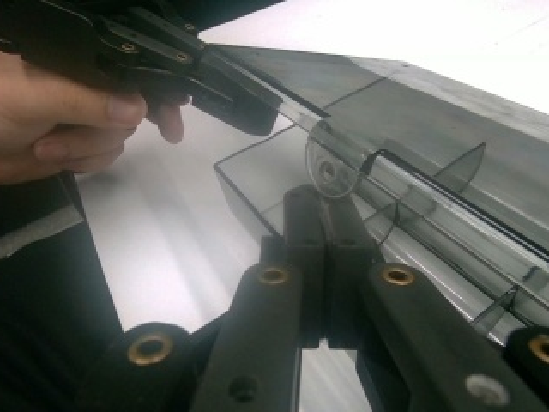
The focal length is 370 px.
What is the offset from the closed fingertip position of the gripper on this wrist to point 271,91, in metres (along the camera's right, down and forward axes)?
(-0.013, -0.054, 0.043)

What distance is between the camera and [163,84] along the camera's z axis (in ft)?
0.537

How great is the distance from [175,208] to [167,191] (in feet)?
0.063

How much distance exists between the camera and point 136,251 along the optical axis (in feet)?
0.693

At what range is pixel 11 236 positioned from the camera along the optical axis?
1352mm

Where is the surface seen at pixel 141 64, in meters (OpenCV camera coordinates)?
(-0.056, -0.060, 0.159)

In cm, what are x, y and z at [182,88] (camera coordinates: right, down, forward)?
(-4.0, -5.2, 16.5)

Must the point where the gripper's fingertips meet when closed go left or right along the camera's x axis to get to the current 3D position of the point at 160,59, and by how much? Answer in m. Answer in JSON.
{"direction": "left", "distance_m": 0.060}

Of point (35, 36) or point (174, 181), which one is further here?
point (174, 181)

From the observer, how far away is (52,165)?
0.744 ft

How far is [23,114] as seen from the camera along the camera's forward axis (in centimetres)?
17.7

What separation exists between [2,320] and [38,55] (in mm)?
192

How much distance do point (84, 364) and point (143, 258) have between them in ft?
0.279

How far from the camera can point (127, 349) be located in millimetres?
56

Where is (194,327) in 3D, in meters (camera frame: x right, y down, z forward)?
(-0.036, 0.055, 0.171)

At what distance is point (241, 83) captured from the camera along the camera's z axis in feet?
0.529

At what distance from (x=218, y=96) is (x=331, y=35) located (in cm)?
25.2

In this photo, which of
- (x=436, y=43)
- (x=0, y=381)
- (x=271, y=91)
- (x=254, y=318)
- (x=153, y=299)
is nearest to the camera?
(x=254, y=318)

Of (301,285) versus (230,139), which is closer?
(301,285)

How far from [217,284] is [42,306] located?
15.8cm

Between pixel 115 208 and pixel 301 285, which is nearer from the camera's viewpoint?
pixel 301 285

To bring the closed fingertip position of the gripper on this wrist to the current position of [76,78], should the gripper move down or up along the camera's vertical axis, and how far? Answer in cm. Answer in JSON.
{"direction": "up", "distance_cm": 6.3}

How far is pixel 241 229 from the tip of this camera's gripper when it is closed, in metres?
0.101

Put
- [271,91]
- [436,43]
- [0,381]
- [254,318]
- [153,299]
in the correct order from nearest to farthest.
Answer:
[254,318] < [271,91] < [153,299] < [0,381] < [436,43]

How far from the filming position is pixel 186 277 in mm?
192

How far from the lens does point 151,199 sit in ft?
0.789
